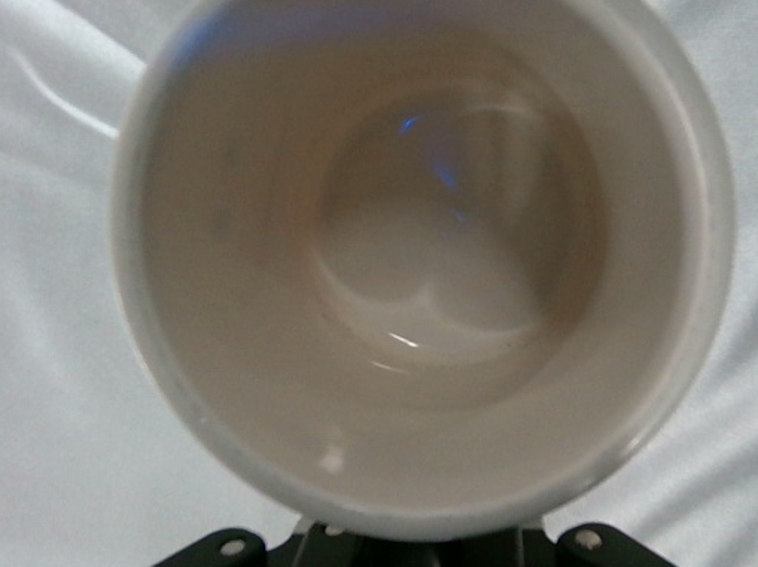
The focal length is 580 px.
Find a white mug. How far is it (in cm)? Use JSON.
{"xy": [425, 220], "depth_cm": 15.9}
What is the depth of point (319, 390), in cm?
11.7
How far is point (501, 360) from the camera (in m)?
0.159
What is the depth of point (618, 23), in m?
0.155
